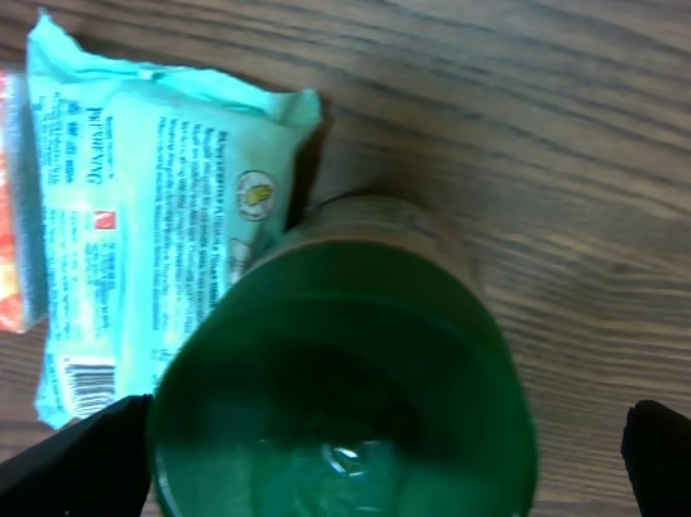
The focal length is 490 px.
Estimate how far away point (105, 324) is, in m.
0.140
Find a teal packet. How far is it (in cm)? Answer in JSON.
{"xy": [167, 141], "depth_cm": 12.1}
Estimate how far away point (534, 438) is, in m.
0.078
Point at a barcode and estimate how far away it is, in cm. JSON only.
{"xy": [90, 379], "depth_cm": 14.7}
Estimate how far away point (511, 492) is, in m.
0.080
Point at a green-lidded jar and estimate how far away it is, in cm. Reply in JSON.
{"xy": [341, 411], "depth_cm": 7.7}
